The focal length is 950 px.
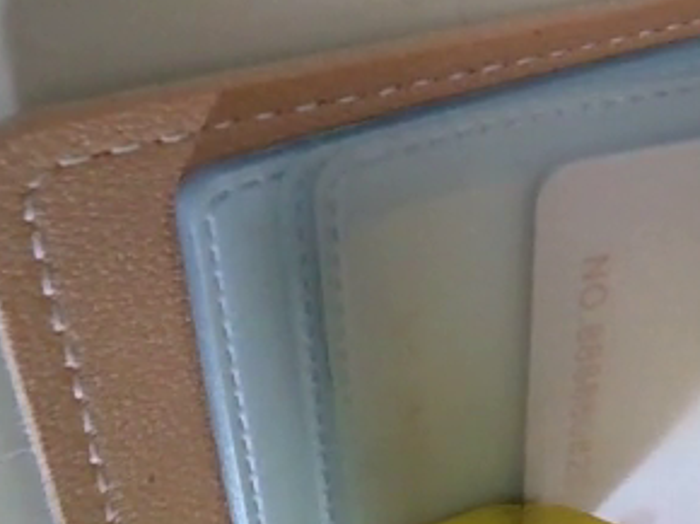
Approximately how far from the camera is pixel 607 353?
83 millimetres

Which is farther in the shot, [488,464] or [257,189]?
[488,464]

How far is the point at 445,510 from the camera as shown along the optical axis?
0.288ft

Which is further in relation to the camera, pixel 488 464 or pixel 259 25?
pixel 488 464

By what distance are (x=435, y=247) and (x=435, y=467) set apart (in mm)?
22

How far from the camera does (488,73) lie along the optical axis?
0.071m

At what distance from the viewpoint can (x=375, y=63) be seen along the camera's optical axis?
0.068m

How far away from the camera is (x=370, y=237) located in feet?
0.232

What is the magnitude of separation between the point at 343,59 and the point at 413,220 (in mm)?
13

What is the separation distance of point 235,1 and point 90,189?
0.016m

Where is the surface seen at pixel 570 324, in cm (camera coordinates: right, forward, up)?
(1.9, 8.0, -0.5)

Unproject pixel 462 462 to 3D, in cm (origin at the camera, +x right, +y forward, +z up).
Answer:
(1.0, 8.5, -1.8)

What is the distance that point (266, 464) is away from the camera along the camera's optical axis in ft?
0.254

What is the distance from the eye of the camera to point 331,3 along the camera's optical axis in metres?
0.068

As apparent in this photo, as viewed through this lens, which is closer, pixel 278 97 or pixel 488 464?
pixel 278 97

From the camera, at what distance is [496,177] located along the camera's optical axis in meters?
0.072

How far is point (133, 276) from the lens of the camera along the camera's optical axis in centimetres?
6.7

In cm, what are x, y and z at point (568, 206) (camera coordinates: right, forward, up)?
(1.8, 7.5, 0.4)

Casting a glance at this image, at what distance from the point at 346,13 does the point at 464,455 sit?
0.040 metres

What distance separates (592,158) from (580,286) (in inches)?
0.46
